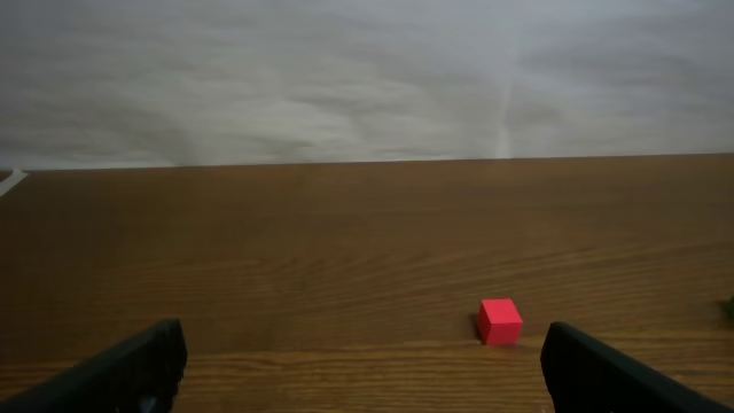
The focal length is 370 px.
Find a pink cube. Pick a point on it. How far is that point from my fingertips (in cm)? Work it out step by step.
Where the fingertips would meet: at (359, 345), depth ≈ 9.6 cm
Pink cube: at (499, 322), depth ≈ 29.6 cm
Forward = object depth - fingertip depth = 29.6 - 9.6 = 20.0 cm
Right of the fingertips ≈ 11.2 cm
Down from the fingertips ≈ 5.7 cm
Total distance = sqrt(forward^2 + right^2 + down^2) = sqrt(20.0^2 + 11.2^2 + 5.7^2) = 23.6 cm
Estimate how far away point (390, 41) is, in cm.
55.9
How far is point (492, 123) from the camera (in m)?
0.626
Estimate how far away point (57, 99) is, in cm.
57.7
